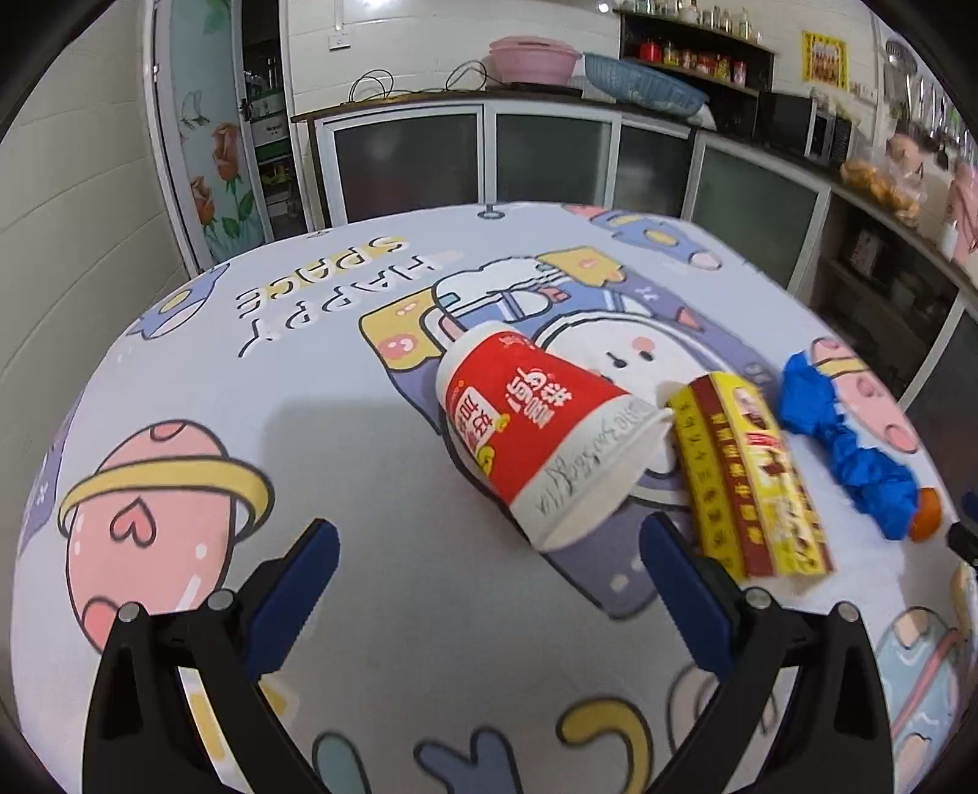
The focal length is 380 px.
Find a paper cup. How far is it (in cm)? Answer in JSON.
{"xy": [562, 442], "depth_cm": 12.4}
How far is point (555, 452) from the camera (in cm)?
12.4
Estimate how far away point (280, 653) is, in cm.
6.4
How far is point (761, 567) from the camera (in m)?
0.104
